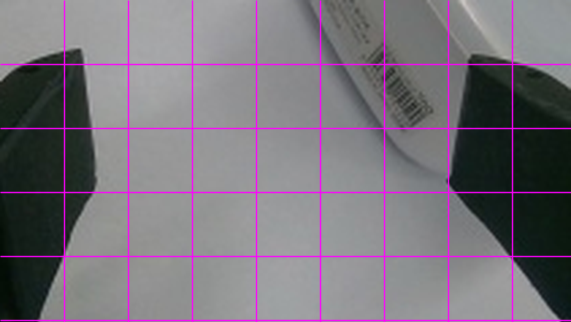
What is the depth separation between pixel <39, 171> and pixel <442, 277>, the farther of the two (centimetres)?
10.8
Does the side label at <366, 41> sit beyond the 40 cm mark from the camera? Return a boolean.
false
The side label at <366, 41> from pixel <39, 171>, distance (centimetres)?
12.8
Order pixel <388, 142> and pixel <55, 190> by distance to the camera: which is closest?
pixel <55, 190>
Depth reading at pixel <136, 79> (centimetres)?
17.8
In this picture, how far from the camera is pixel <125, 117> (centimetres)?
17.2
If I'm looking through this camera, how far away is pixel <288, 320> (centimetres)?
16.7
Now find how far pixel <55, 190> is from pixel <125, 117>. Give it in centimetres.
8.6
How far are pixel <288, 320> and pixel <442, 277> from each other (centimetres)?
5.4
